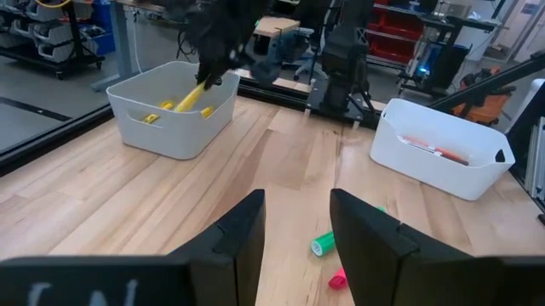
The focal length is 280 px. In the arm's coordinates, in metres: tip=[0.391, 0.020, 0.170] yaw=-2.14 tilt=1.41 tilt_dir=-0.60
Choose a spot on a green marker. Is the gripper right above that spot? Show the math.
Green marker: at (322, 246)
Going straight down, the gripper lands: below the picture
Offset right in the picture ≈ 0.069 m
Offset up in the picture ≈ 0.126 m
Picture right, in the arm's axes = (cos(yaw), sin(yaw)) = (cos(-2.14), sin(-2.14)) = (-0.539, -0.842)
Picture up, in the arm's axes = (-sin(yaw), cos(yaw)) = (0.842, -0.539)
Move = offset right × picture right + offset up × picture up = 0.069 × (-0.539, -0.842) + 0.126 × (0.842, -0.539) = (0.069, -0.126) m
Target = tip + move = (0.391, 0.020) + (0.069, -0.126) = (0.460, -0.106) m
Length of the move = √(0.069² + (-0.126)²) = 0.144 m
Lined up (within 0.02 m)? 0.144 ≥ 0.02, so no
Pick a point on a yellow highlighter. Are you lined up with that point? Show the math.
Yellow highlighter: at (190, 100)
Going straight down, the gripper lands: below the picture
Offset right in the picture ≈ -0.132 m
Offset up in the picture ≈ 0.334 m
Picture right, in the arm's axes = (cos(yaw), sin(yaw)) = (cos(-2.14), sin(-2.14)) = (-0.539, -0.842)
Picture up, in the arm's axes = (-sin(yaw), cos(yaw)) = (0.842, -0.539)
Move = offset right × picture right + offset up × picture up = -0.132 × (-0.539, -0.842) + 0.334 × (0.842, -0.539) = (0.352, -0.069) m
Target = tip + move = (0.391, 0.020) + (0.352, -0.069) = (0.743, -0.049) m
Length of the move = √(0.352² + (-0.069)²) = 0.359 m
Lined up (within 0.02 m)? 0.359 ≥ 0.02, so no
